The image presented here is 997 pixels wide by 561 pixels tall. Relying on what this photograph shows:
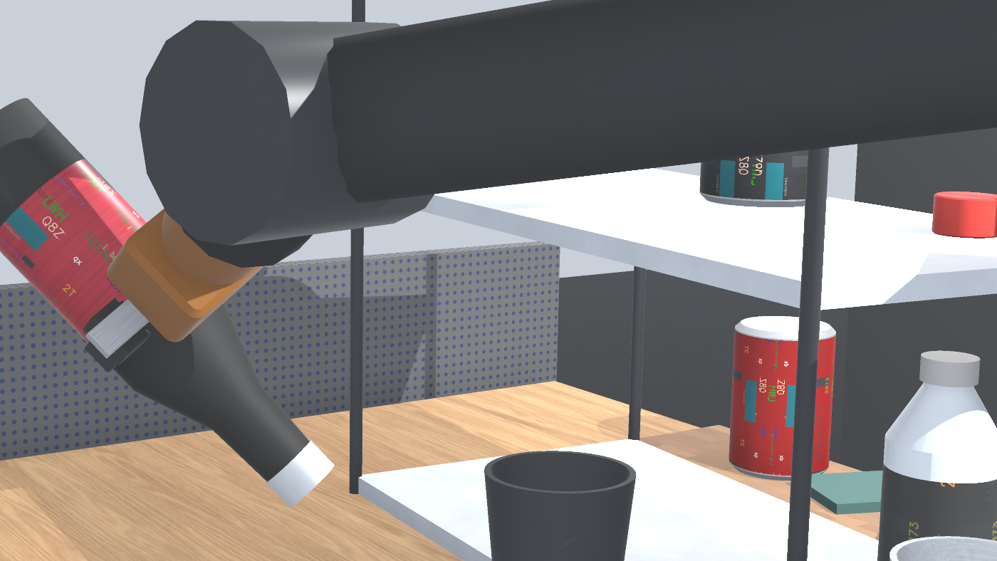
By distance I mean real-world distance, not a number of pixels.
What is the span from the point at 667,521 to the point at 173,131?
0.56 m

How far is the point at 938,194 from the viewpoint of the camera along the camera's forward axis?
86.6 cm

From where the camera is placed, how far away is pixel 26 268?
0.77 m

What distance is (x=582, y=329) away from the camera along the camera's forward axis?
5546 mm

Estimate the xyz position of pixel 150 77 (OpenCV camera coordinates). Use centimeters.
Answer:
(-12.5, -7.3, 58.5)

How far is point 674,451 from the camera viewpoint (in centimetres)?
126.1

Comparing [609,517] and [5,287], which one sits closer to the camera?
[609,517]

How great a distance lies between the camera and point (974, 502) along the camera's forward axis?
835 mm

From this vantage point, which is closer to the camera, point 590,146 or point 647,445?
point 590,146

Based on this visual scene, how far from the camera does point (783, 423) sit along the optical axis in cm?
117.5

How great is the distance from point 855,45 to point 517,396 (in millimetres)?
976

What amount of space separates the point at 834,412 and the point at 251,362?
3.33 meters

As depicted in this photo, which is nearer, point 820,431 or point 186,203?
point 186,203

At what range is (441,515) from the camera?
105.0 cm

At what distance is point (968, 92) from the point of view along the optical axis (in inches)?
18.46

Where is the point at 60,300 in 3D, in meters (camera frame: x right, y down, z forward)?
(-0.207, 0.009, 0.767)

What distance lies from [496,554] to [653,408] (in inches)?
145.32
